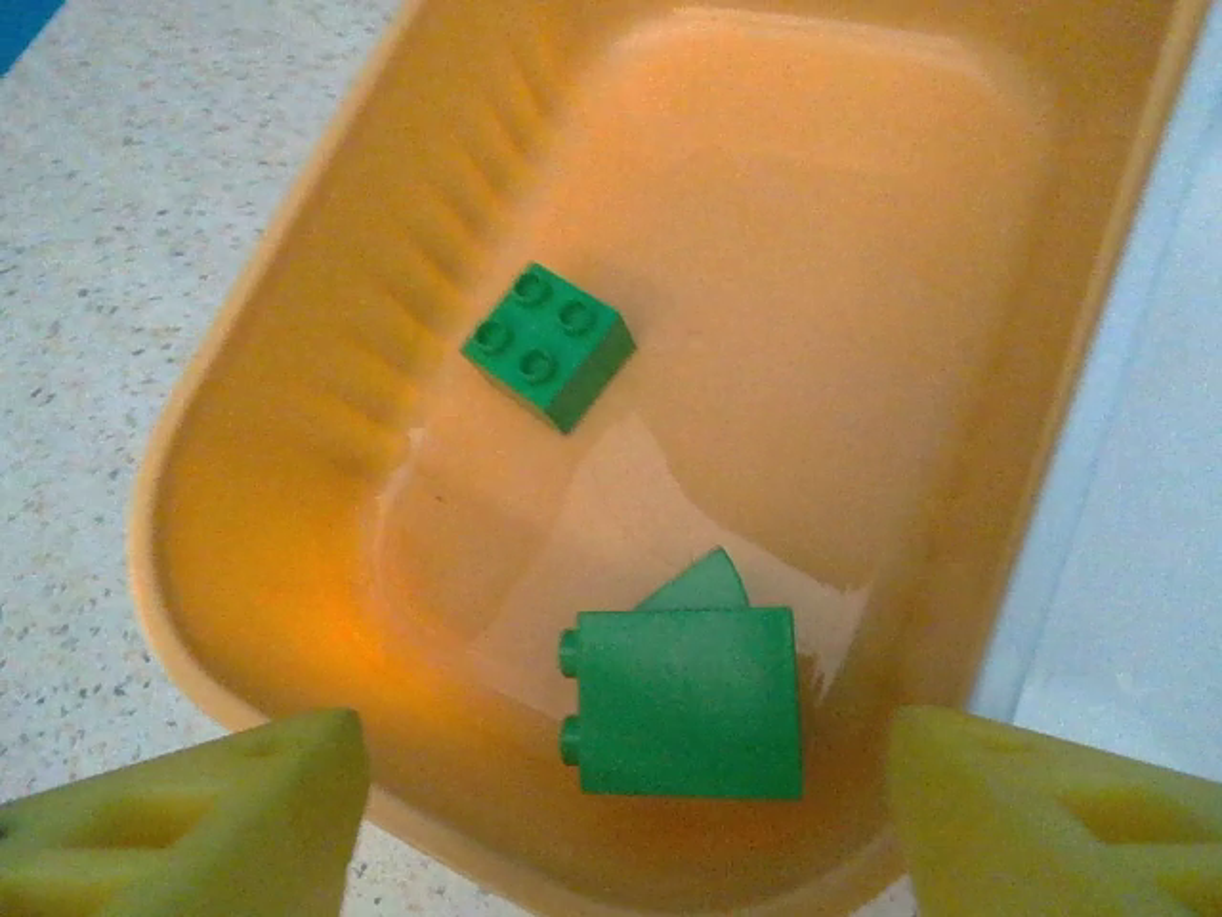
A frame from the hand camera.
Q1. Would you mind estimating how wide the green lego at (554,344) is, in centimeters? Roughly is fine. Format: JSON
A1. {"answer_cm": 4}

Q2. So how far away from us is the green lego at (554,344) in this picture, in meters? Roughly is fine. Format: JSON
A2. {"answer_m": 0.19}

